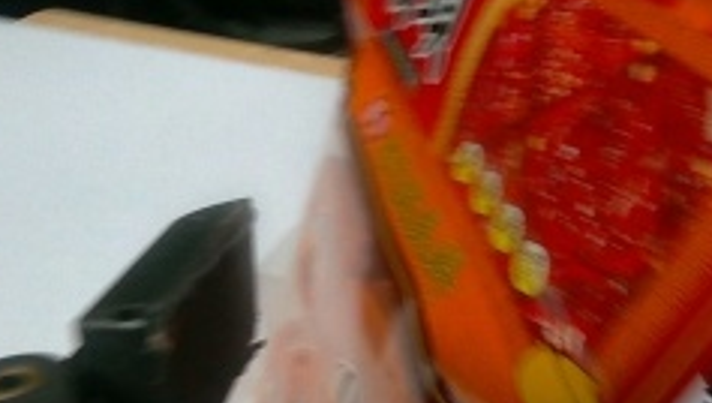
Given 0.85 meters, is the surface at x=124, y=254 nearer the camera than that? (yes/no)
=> yes
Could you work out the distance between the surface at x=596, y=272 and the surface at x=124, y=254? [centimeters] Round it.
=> About 37 centimeters apart.
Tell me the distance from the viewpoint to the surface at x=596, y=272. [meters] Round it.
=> Its depth is about 0.09 meters.
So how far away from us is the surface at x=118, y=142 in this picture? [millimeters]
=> 507 millimeters, roughly.
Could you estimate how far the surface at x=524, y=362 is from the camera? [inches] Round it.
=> It's about 4 inches away.
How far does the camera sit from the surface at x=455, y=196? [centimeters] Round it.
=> 12 centimeters.
